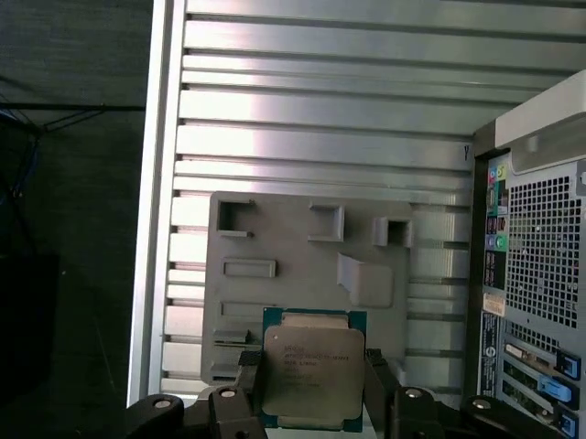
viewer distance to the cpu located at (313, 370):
0.15 m
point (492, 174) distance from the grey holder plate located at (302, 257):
0.22 m
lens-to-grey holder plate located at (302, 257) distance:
0.39 m
